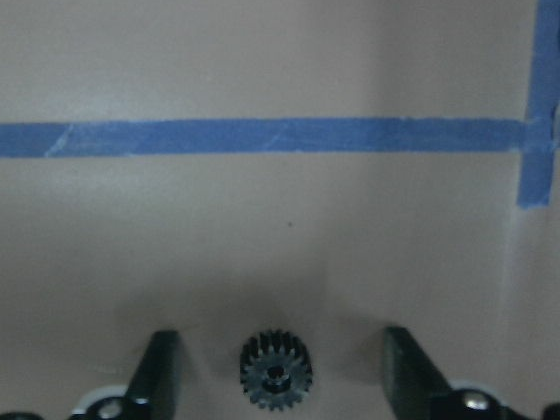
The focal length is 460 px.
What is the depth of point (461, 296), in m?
0.14
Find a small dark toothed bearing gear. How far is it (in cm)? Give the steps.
Position in the image: (276, 375)
Edges: (241, 372), (311, 368)
Size in pixels = √((311 - 241)² + (372 - 368)²) = 70 px
Real size ≈ 2.2 cm
Depth = focal length · real size / size in pixels = 460 · 2.2 / 70 = 14.5 cm
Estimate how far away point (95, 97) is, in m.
0.13
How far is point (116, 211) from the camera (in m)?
0.14
